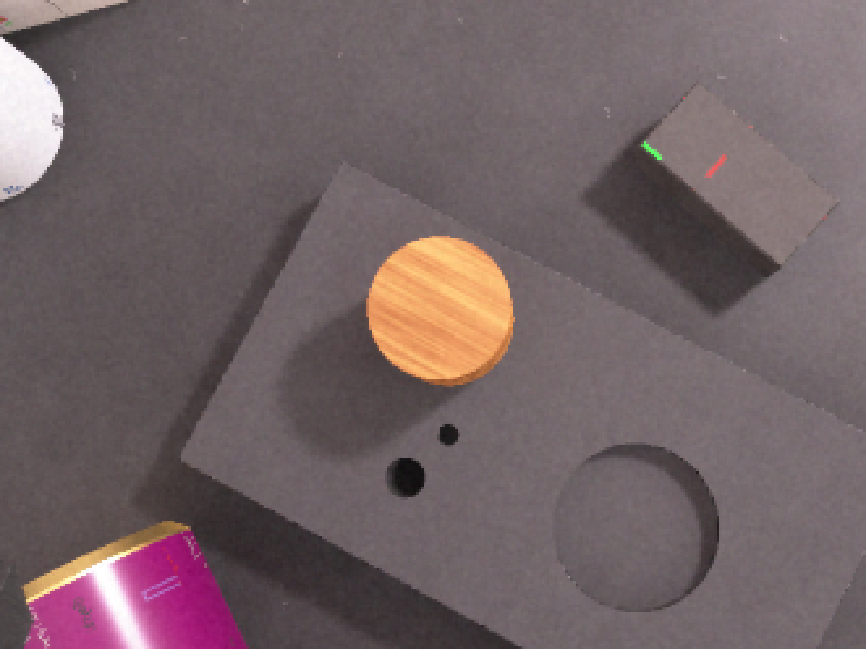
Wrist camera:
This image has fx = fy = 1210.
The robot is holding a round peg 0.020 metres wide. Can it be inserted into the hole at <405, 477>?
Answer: no
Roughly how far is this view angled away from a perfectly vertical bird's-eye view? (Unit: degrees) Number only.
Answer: 7
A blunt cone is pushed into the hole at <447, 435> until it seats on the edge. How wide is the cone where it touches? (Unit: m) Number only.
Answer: 0.007
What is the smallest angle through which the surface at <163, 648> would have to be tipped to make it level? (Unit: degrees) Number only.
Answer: 44
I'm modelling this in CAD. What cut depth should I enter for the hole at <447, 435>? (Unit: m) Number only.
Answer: 0.008
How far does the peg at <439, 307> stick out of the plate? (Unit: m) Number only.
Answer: 0.037
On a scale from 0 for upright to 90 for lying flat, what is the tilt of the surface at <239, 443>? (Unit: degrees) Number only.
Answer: 90
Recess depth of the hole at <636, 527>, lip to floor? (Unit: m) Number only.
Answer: 0.007
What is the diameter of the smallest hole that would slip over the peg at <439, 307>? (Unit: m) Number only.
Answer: 0.040
